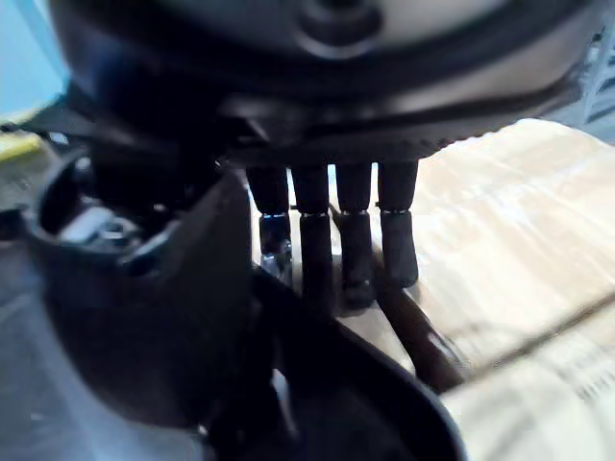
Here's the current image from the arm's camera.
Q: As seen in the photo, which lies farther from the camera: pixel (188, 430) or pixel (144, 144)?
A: pixel (188, 430)
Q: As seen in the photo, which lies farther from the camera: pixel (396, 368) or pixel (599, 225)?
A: pixel (599, 225)
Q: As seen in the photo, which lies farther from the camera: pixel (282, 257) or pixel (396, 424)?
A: pixel (282, 257)
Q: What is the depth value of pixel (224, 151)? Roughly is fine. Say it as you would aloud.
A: sixty-one millimetres
